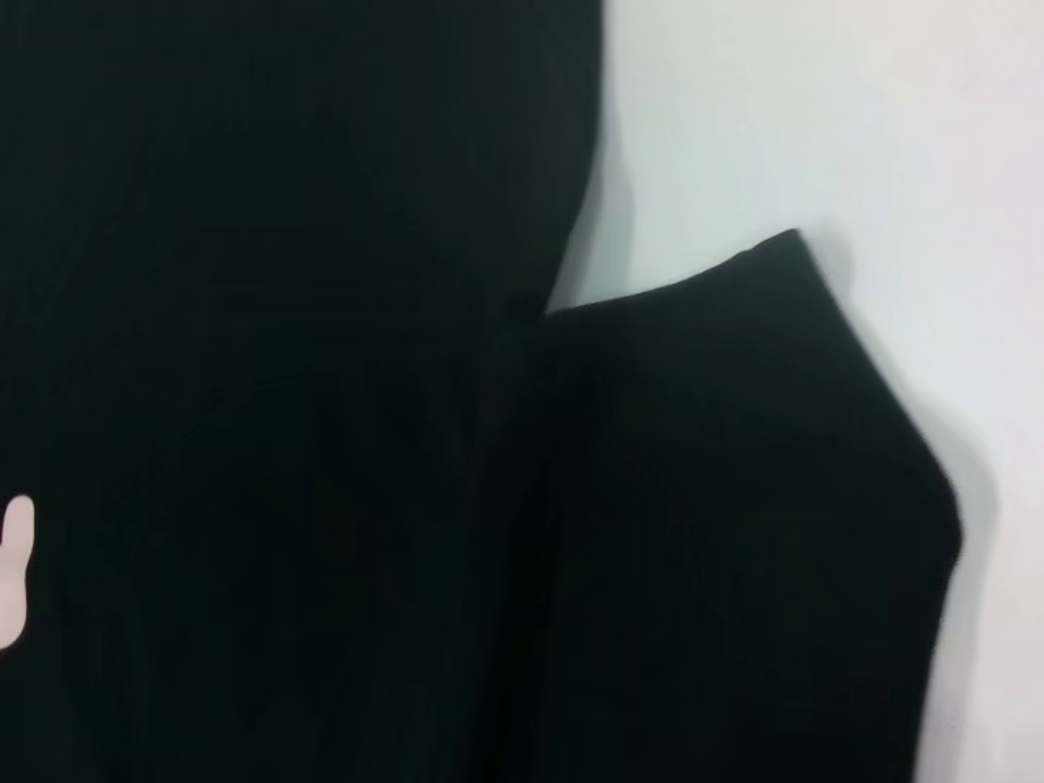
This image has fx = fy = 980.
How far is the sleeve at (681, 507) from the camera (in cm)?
22.5
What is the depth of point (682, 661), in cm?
22.0
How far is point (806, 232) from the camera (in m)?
0.243
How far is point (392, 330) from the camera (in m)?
0.282
